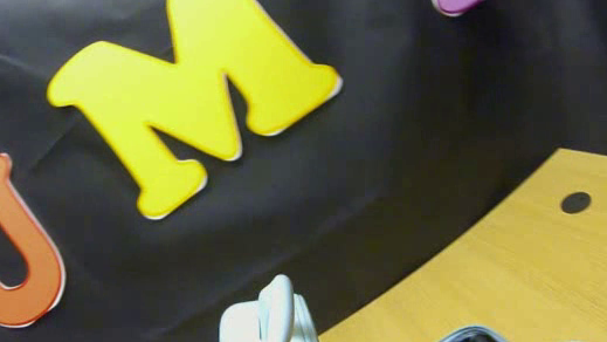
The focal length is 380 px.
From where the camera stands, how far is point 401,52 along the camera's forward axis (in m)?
0.522

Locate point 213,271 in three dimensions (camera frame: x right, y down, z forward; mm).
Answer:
(-133, 168, 522)

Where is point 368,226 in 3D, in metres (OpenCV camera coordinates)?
(0.101, 0.094, 0.553)

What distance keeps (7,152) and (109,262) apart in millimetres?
266

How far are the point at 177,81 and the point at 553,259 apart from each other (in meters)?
0.594

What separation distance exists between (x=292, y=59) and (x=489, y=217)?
444 mm

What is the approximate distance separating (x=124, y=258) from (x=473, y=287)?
1.718 feet

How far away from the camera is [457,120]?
0.553m

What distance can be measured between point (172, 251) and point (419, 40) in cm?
52.0

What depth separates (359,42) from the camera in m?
0.511

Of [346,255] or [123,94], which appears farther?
[346,255]

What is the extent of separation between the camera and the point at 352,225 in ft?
1.796

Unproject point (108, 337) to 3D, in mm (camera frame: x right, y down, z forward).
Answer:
(-330, 316, 507)

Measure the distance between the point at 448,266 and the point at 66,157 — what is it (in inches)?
24.63

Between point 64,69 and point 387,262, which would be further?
point 387,262

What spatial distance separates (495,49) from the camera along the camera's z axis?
1.793 ft

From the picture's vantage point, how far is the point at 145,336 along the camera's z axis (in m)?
0.518

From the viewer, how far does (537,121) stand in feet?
1.920

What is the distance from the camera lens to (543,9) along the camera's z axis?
54.5cm

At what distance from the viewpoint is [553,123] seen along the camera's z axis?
59.4 cm

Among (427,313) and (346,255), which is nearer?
(427,313)
